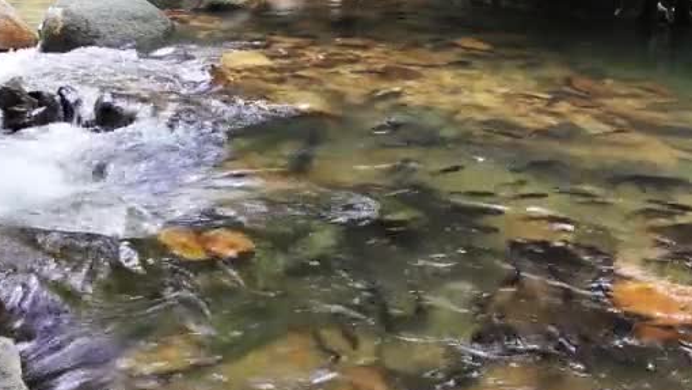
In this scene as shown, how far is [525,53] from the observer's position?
799 cm

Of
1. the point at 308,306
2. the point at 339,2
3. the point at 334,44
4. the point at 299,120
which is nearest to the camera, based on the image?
the point at 308,306

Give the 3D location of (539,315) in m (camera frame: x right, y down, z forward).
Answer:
(0.72, 0.45, 2.80)

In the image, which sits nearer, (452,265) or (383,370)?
(383,370)

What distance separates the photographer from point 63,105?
530cm

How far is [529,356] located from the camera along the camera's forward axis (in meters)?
2.57

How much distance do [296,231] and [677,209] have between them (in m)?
1.94

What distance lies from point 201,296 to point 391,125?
2564 mm

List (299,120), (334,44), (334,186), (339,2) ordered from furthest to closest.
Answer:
(339,2), (334,44), (299,120), (334,186)

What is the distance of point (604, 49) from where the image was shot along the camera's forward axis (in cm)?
864

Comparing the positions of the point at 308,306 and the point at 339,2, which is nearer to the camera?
the point at 308,306

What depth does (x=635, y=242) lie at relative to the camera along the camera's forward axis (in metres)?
3.41

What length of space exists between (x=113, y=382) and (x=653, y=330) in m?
1.89

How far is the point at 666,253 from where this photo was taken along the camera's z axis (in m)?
3.30

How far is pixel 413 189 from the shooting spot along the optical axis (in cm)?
398

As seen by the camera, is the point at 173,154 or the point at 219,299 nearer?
the point at 219,299

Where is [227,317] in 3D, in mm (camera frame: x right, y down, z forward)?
(-439, 451, 2745)

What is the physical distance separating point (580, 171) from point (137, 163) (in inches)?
102

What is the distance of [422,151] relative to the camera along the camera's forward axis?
460 cm

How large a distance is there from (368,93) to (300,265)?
3.08 metres

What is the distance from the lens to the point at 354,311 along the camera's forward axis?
2811 mm

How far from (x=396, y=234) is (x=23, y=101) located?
3.25 metres

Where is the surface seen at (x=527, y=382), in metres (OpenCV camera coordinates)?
(0.59, 0.61, 2.43)
